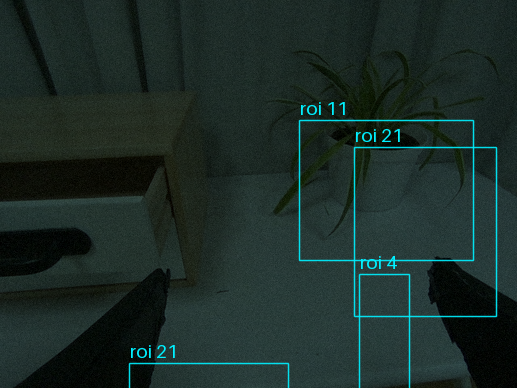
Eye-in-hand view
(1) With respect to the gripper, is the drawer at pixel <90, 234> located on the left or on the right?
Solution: left
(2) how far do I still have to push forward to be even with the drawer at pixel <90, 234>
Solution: around 153 millimetres
